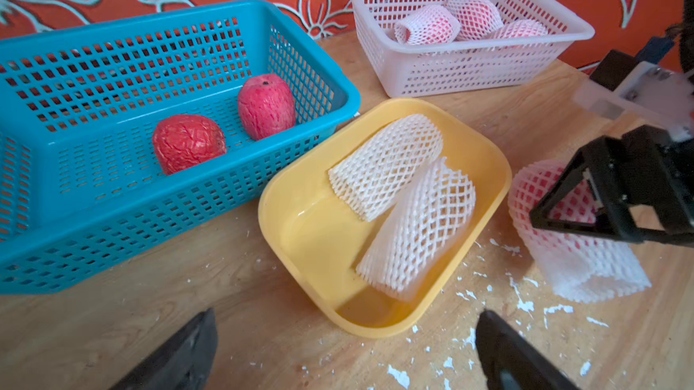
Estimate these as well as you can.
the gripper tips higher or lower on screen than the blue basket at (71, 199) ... lower
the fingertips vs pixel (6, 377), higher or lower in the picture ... higher
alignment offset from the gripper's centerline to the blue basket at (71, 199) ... left by 0.30 m / down by 0.07 m
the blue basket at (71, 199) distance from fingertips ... 0.35 m
